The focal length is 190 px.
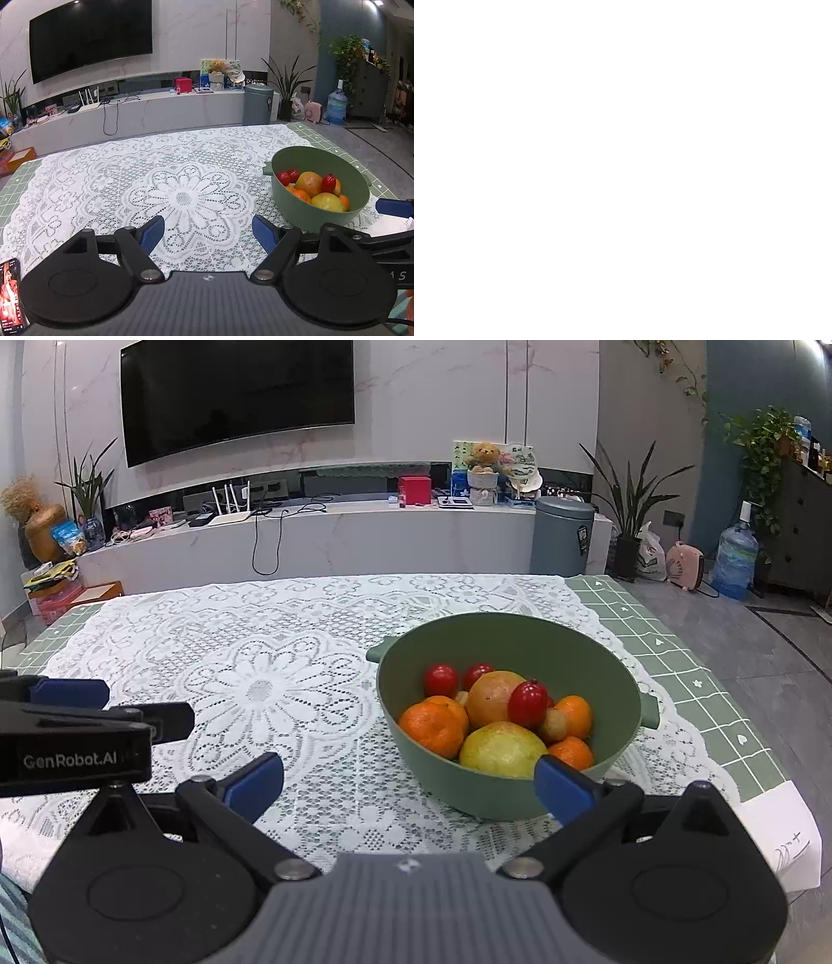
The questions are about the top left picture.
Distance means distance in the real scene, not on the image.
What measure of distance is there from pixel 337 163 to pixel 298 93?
214.0cm

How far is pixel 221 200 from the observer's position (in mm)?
356

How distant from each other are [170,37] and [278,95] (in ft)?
3.793

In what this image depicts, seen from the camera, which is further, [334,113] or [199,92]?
[334,113]

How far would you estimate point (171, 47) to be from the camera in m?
1.454

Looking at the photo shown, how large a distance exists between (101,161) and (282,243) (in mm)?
511

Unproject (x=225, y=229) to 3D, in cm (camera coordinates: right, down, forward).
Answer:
(2.8, 9.1, 30.2)

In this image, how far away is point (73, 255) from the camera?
6.1 centimetres

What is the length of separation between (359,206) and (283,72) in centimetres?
204.4

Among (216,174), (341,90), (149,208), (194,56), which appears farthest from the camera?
(341,90)

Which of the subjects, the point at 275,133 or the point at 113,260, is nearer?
the point at 113,260

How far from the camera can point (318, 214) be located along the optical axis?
23.1cm

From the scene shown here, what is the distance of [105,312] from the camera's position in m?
0.038

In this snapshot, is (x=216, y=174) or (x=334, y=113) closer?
(x=216, y=174)

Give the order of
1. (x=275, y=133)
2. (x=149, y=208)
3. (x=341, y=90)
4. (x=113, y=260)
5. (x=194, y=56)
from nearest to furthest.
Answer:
(x=113, y=260), (x=149, y=208), (x=275, y=133), (x=194, y=56), (x=341, y=90)

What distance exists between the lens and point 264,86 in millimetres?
1482

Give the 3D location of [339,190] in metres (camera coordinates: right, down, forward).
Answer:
(0.241, 0.034, 0.294)

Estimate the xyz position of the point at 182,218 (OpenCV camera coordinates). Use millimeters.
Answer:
(-44, 78, 318)

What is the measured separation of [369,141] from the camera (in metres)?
1.661

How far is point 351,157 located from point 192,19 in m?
1.688

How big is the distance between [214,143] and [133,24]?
1.439 meters

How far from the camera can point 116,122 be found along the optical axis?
1.455 m

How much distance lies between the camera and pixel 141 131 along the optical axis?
5.148ft
